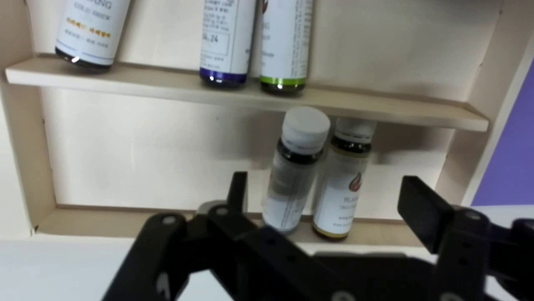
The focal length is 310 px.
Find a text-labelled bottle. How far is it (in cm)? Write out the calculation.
Pixel: (349, 149)
Endpoints: (324, 173), (361, 183)
Span in the image = √((361 - 324)² + (183 - 173)²) = 38 px
Actual span ≈ 2.3 cm
Depth = focal length · actual span / span in the image = 310 · 2.3 / 38 = 18.8 cm
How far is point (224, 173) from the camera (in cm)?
19.2
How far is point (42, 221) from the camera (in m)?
0.175
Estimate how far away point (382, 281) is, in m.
0.085
